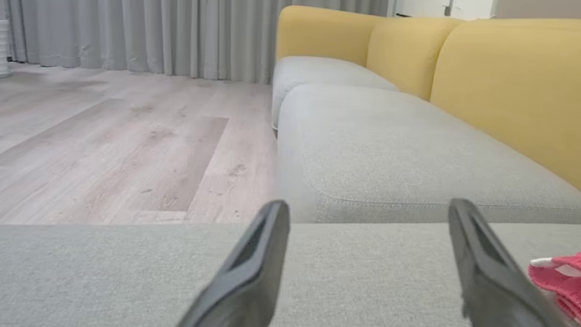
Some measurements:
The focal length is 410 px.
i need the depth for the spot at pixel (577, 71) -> Roughly 80.7 cm from the viewpoint.
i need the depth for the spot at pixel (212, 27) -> Roughly 355.7 cm from the viewpoint.
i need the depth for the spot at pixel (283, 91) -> Roughly 179.0 cm from the viewpoint.
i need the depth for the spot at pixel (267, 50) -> Roughly 362.0 cm from the viewpoint.
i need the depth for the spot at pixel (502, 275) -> Roughly 7.0 cm from the viewpoint.
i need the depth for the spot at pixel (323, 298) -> Roughly 30.7 cm from the viewpoint.
